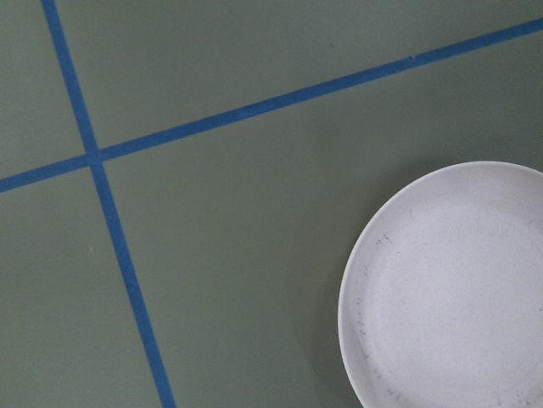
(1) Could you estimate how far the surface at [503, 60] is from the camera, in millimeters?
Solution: 329 millimeters.
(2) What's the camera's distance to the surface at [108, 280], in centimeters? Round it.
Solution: 30 centimeters.
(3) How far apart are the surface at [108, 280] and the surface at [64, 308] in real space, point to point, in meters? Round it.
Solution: 0.04 meters.
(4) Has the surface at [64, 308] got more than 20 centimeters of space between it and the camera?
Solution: Yes.
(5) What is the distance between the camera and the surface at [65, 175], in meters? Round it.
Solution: 0.30 meters.
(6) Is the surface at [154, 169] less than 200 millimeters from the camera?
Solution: No.
